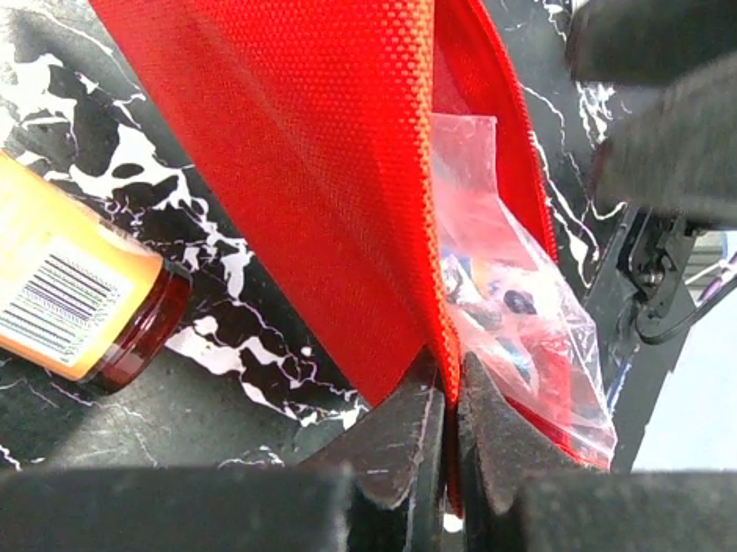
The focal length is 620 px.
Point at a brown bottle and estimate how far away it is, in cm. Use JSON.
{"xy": [68, 294], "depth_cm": 15.5}
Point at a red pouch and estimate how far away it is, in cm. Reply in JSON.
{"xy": [298, 38], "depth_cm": 9.0}
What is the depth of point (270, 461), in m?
0.242
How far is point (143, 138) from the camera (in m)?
0.206
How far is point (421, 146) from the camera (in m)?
0.089
